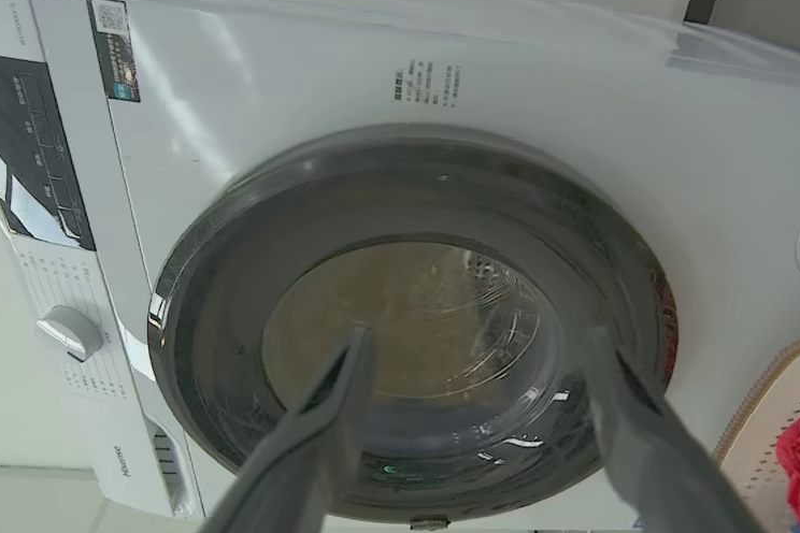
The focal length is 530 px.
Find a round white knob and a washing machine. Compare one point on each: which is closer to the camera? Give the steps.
Round white knob: pixel (67, 331), depth: about 48.3 cm
Washing machine: pixel (300, 150), depth: about 37.8 cm
Depths: 37.8 < 48.3
Answer: washing machine
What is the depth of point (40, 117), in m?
0.380
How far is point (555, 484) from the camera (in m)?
0.625
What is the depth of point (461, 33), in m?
0.367
